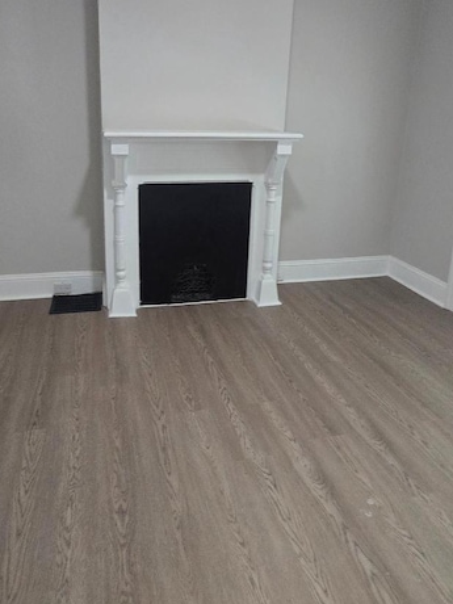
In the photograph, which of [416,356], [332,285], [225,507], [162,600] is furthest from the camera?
[332,285]

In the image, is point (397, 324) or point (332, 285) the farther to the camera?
point (332, 285)

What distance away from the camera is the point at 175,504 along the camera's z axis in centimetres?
173

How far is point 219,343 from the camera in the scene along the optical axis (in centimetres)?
273

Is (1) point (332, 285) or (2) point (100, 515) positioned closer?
(2) point (100, 515)

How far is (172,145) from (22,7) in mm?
1204

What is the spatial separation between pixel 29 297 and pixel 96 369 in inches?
40.9

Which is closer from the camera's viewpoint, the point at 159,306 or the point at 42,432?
the point at 42,432

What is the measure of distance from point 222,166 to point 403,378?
5.30ft

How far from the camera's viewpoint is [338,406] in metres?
2.29

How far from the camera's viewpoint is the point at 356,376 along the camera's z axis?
2.52 metres

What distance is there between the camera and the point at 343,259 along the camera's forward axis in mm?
3730

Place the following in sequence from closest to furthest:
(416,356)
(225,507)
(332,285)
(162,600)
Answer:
(162,600) → (225,507) → (416,356) → (332,285)

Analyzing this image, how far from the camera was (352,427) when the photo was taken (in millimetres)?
2160

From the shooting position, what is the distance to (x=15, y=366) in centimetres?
238

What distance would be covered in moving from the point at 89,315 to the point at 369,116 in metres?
2.47

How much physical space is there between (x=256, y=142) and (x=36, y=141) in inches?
55.9

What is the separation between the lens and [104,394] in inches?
88.2

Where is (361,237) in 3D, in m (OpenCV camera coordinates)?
(1.07, -0.55, 3.71)

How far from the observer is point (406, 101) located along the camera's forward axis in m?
3.37

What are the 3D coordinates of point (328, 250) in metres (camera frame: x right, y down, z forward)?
(0.79, -0.44, 3.67)

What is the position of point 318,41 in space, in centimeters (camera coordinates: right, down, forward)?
(64, -183, 300)

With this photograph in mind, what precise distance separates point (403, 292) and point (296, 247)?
853 millimetres
